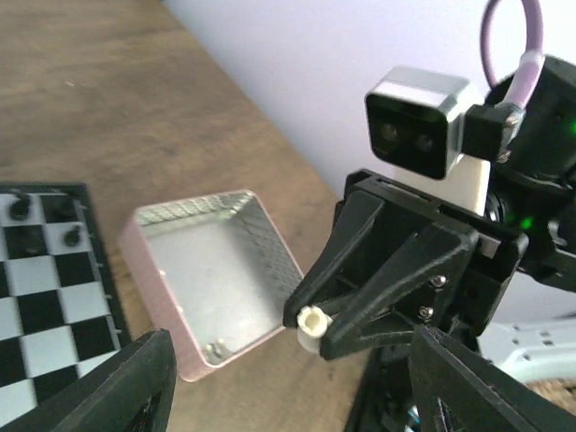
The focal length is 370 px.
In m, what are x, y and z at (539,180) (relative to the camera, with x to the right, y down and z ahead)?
(0.151, -0.021, 0.216)

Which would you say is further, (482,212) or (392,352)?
(392,352)

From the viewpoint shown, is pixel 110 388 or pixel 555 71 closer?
pixel 110 388

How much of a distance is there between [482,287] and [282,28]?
2.052ft

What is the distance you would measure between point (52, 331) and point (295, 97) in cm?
56.6

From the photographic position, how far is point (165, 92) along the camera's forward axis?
1.817 ft

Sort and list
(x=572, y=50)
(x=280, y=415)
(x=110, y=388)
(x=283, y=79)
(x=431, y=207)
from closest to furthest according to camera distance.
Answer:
(x=110, y=388) → (x=431, y=207) → (x=280, y=415) → (x=572, y=50) → (x=283, y=79)

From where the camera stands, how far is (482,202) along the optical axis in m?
0.187

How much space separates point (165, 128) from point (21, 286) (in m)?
0.287

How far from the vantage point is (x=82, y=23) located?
52.0 centimetres

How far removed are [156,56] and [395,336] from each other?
0.581 metres

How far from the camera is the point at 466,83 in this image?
0.150m

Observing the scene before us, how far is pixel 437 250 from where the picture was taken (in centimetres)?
16.1

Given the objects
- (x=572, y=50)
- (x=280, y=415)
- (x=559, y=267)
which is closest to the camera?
(x=559, y=267)

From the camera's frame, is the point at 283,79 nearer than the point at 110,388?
No

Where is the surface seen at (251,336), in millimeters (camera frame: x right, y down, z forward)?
(-42, 137, 418)

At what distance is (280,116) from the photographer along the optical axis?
0.737m

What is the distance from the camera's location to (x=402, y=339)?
0.175 metres

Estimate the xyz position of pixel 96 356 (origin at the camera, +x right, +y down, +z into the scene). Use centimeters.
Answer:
(-15.7, 11.5, 29.8)

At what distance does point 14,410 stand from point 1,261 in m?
0.114

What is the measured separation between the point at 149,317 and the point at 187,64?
1.478 ft

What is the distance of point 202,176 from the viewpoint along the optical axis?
508 mm

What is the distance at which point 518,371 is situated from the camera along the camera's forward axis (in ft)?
1.246
